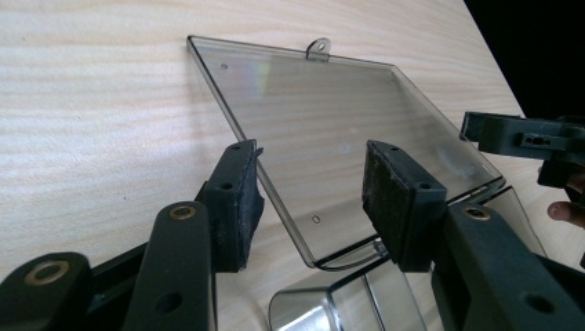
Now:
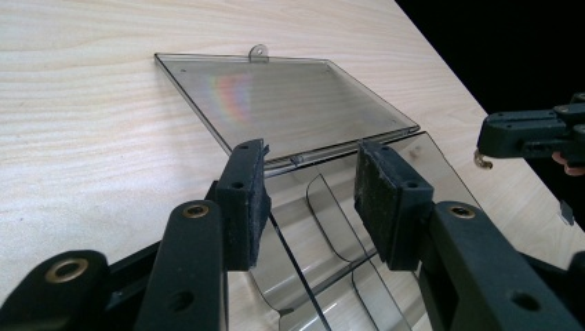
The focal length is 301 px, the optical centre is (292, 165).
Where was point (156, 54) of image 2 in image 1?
[190, 37]
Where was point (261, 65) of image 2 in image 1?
[318, 64]
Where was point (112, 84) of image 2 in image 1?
[123, 78]
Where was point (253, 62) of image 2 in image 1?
[309, 60]
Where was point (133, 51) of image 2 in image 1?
[158, 28]
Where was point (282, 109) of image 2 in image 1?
[339, 130]
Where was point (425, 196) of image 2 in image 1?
on the gripper
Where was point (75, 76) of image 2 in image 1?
[69, 60]
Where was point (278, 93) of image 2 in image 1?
[336, 105]
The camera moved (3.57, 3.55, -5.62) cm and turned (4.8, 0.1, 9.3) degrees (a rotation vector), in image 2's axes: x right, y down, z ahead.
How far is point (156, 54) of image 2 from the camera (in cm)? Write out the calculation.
In image 1: (190, 37)
Lens distortion: small
Corrected for the turn = (190, 37) rotated by (-4.8, -0.1, -9.3) degrees = (176, 83)
Shift in y = 83 − 54 = 29 px
Pixels from centre = 83 − 165 = -82 px
Depth = (focal length × move down − pixels from centre × move ahead) / shift = (301 × 3.55 − (-82) × (-5.62)) / 29 = (1068.55 − 460.84) / 29 = 607.71 / 29 = 21.0 cm
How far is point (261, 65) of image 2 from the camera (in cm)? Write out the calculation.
In image 1: (318, 64)
Lens distortion: small
Corrected for the turn = (318, 64) rotated by (-4.8, -0.1, -9.3) degrees = (303, 89)
Shift in x = 303 − 261 = 42 px
Pixels from centre = 303 − 292 = 11 px
Depth = (focal length × move right − pixels from centre × move ahead) / shift = (301 × 3.57 − 11 × (-5.62)) / 42 = (1074.57 − (-61.82)) / 42 = 1136.39 / 42 = 27.1 cm
